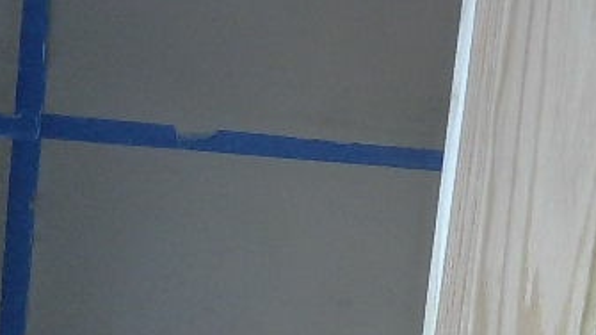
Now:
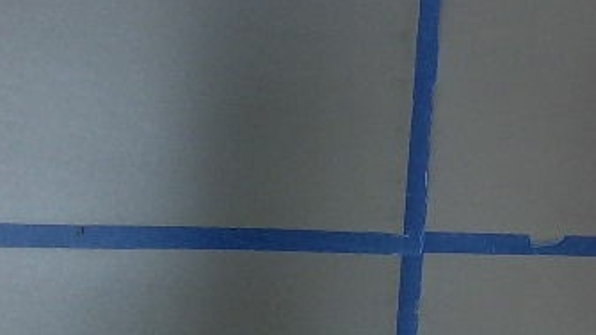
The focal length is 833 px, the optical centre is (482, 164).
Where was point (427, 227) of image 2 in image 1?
[46, 108]
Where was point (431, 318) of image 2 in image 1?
[51, 214]
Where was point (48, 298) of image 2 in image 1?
out of view
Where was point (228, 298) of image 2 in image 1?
out of view
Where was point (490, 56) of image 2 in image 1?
out of view
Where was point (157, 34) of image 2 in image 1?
out of view
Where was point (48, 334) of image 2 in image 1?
out of view
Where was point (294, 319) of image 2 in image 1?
out of view
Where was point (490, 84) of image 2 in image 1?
out of view
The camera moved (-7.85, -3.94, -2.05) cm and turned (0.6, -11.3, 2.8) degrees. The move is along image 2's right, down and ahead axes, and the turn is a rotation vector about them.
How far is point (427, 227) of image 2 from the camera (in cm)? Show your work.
Same point in image 1: (46, 108)
Lens distortion: small
With the camera's turn undone = (46, 108) rotated by (-0.6, 11.3, -2.8) degrees = (236, 137)
Disparity in x = 236 - 427 = -191 px
Pixels from centre = 236 - 482 = -246 px
Depth = (focal length × move right - pixels from centre × move ahead) / disparity = (833 × (-7.85) - (-246) × (-2.05)) / (-191) = (-6539.05 - 504.3) / (-191) = -7043.35 / (-191) = 36.9 cm
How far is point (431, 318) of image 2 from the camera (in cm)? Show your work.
Same point in image 1: (51, 214)
Lens distortion: small
With the camera's turn undone = (51, 214) rotated by (-0.6, 11.3, -2.8) degrees = (245, 234)
Disparity in x = 245 - 431 = -186 px
Pixels from centre = 245 - 482 = -237 px
Depth = (focal length × move right - pixels from centre × move ahead) / disparity = (833 × (-7.85) - (-237) × (-2.05)) / (-186) = (-6539.05 - 485.85) / (-186) = -7024.9 / (-186) = 37.8 cm
